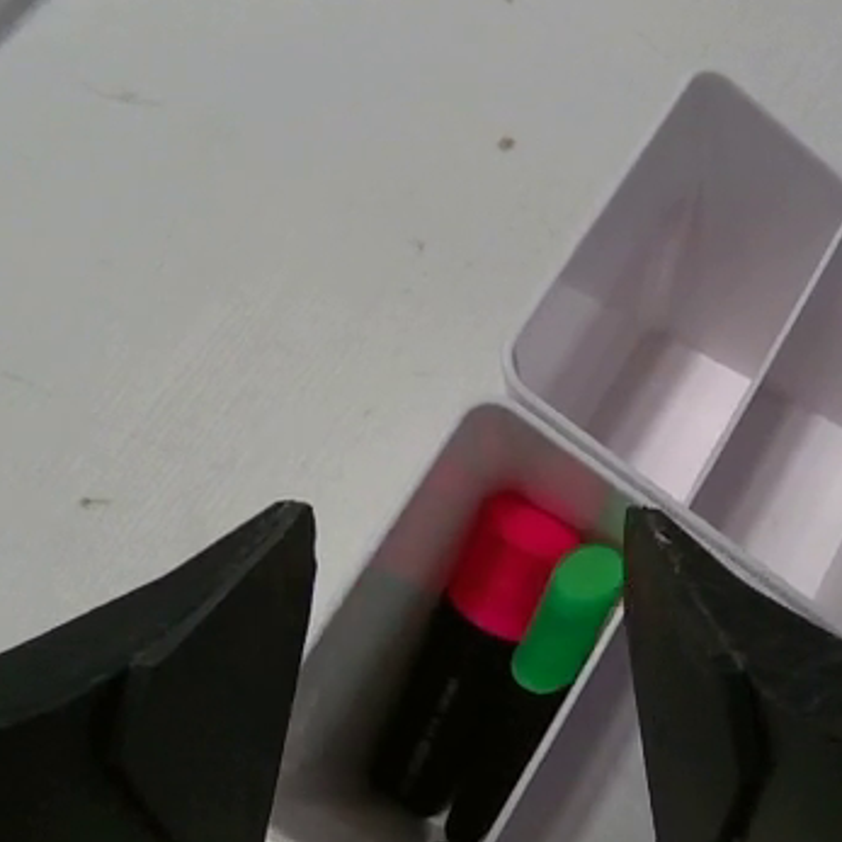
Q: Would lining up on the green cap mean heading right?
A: yes
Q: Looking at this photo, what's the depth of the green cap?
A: 22.2 centimeters
